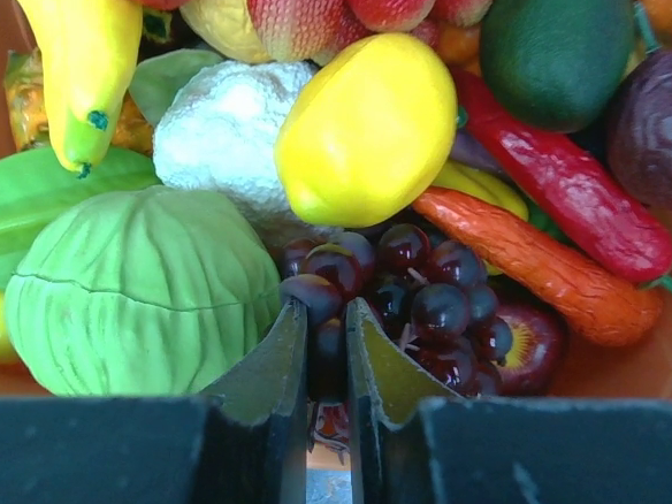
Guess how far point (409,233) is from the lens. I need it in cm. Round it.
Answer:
18
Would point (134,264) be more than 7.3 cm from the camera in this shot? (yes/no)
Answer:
yes
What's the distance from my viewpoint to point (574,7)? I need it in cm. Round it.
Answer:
18
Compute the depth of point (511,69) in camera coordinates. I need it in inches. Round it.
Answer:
7
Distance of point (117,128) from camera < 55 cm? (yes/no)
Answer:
yes
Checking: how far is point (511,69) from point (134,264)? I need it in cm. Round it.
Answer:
16
